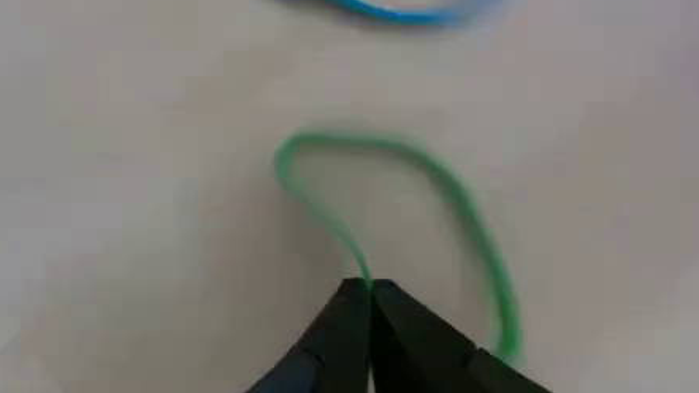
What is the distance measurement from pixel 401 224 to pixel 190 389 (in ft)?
0.20

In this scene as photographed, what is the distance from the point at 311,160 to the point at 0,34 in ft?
0.24

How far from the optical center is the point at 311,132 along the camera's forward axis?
0.12 meters

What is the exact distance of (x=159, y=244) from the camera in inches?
4.36

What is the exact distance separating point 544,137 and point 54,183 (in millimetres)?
114

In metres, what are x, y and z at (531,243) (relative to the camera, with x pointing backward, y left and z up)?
(-0.126, -0.043, -0.011)

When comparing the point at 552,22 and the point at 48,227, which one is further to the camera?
the point at 552,22

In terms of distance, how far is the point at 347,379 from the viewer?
0.06 meters

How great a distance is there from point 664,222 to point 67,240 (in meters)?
0.14

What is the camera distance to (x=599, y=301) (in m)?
0.13

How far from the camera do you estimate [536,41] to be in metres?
0.13

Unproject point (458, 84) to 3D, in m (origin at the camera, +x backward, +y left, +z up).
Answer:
(-0.125, -0.025, 0.026)

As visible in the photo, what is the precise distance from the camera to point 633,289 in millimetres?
130

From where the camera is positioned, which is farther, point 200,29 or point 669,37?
point 669,37

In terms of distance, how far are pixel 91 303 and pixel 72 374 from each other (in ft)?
0.05

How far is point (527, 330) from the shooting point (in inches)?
4.92

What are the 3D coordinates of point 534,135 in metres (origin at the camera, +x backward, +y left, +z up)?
(-0.128, -0.044, 0.015)

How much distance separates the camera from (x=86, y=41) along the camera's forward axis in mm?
110

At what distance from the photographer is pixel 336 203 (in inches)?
4.66
